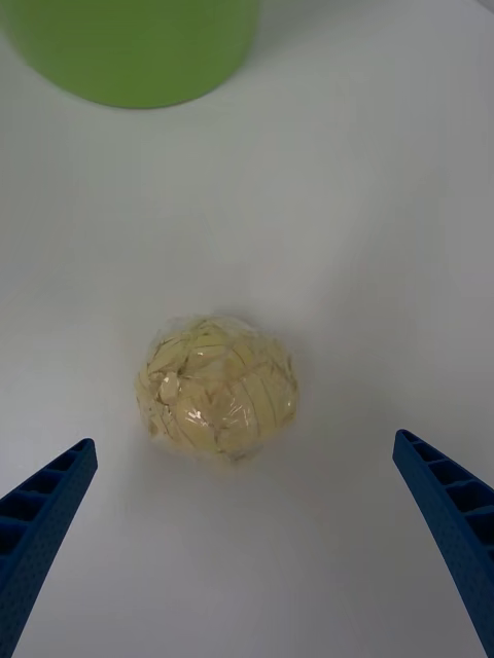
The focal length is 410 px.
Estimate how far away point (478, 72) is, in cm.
25.8
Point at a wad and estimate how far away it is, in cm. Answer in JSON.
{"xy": [218, 388], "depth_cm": 14.6}
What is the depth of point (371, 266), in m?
0.224
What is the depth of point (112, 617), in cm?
17.8
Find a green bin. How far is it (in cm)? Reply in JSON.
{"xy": [135, 46], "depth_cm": 17.9}
